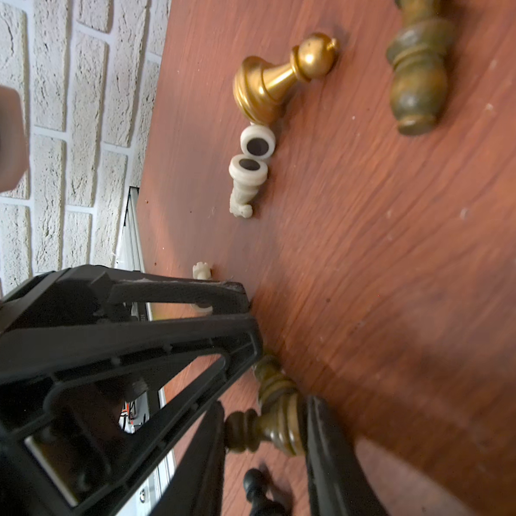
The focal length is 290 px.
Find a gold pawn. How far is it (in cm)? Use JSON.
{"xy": [264, 83], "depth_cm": 10.9}
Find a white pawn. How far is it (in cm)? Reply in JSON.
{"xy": [247, 169], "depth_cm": 12.9}
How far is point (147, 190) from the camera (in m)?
0.45
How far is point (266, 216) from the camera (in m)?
0.13
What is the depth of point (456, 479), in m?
0.06
